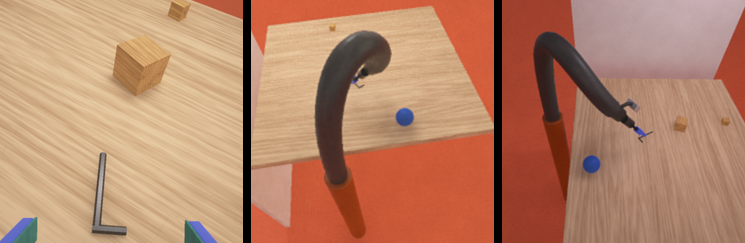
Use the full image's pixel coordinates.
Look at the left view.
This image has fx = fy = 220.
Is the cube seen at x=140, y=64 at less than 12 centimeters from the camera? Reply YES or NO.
NO
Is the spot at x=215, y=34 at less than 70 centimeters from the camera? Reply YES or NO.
YES
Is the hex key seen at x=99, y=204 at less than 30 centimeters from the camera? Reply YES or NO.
YES
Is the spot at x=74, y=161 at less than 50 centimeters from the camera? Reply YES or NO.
YES
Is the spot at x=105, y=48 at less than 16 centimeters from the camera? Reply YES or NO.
NO
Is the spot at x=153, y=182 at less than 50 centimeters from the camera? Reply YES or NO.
YES
